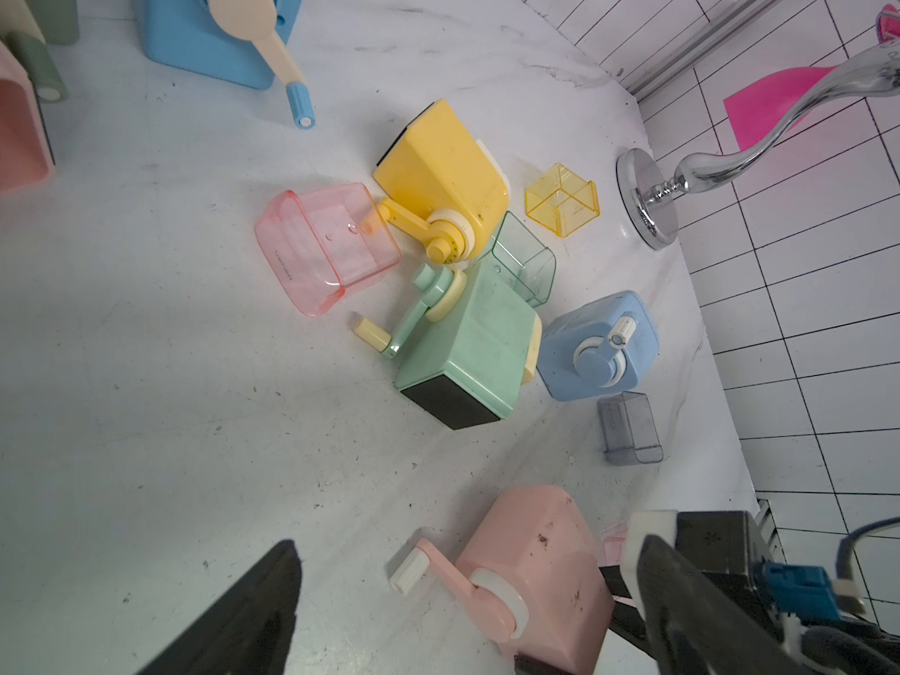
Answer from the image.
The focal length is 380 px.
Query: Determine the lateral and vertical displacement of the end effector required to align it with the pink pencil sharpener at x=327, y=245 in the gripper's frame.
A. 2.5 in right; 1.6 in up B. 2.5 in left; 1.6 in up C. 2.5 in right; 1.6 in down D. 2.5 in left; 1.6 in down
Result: B.
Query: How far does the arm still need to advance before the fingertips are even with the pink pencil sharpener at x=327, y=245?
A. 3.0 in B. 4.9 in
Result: B.
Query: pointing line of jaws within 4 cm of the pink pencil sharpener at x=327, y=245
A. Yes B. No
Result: B.
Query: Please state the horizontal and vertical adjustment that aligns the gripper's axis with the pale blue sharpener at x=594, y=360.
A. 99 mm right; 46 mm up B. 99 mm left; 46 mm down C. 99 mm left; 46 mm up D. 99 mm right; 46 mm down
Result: D.
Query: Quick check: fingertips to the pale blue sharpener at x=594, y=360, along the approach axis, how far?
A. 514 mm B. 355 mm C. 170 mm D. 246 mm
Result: C.
